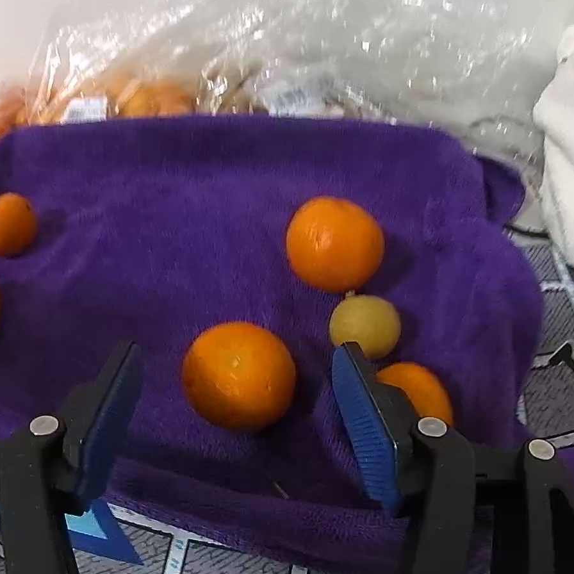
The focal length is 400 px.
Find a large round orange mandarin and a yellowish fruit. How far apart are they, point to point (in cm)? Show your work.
Large round orange mandarin: pixel (238, 374), depth ~ 12.3 cm
Yellowish fruit: pixel (363, 319), depth ~ 13.7 cm
Gap across the image ~ 4.8 cm
Depth gap = 13.7 - 12.3 = 1.4 cm
Total distance = sqrt(gap across the image**2 + depth gap**2) = sqrt(4.8**2 + 1.4**2) = 5.0 cm
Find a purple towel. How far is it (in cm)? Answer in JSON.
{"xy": [164, 218], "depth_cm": 22.4}
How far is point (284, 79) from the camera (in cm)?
25.1
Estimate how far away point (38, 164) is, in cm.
27.1
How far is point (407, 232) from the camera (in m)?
0.192
